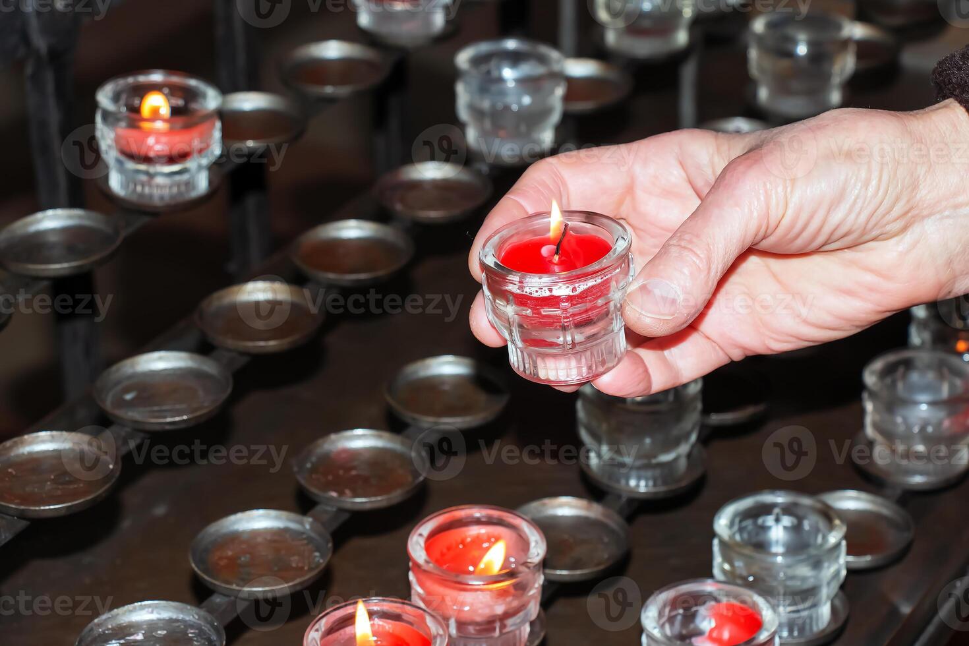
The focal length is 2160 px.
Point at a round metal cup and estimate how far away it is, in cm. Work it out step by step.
Pixel: (261, 553)
Endpoints: (190, 559), (332, 547)
Size in the image = √((332 − 190)² + (559 − 547)²) = 143 px
Real size ≈ 5.8 cm
Distance from the camera = focal length × real size ÷ size in the image = 2160 × 5.8 ÷ 143 = 87.6 cm
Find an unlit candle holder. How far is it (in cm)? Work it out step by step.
Pixel: (785, 559)
Endpoints: (738, 499), (837, 629)
Size in the image = √((837 − 738)² + (629 − 499)²) = 163 px
Real size ≈ 6.4 cm
Distance from the camera = focal length × real size ÷ size in the image = 2160 × 6.4 ÷ 163 = 84.8 cm
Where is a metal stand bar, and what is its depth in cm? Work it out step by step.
Pixel: (57, 176)
Endpoints: (37, 8), (80, 391)
Size in the image = √((80 − 37)² + (391 − 8)²) = 385 px
Real size ≈ 18.6 cm
Distance from the camera = focal length × real size ÷ size in the image = 2160 × 18.6 ÷ 385 = 104.4 cm
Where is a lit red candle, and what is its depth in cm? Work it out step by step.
Pixel: (163, 132)
Endpoints: (115, 134), (213, 130)
Size in the image = √((213 − 115)² + (134 − 130)²) = 98 px
Real size ≈ 4.6 cm
Distance from the camera = focal length × real size ÷ size in the image = 2160 × 4.6 ÷ 98 = 101.4 cm
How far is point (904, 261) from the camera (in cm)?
89.5
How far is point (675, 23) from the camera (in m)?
1.250
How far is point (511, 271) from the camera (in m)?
0.770
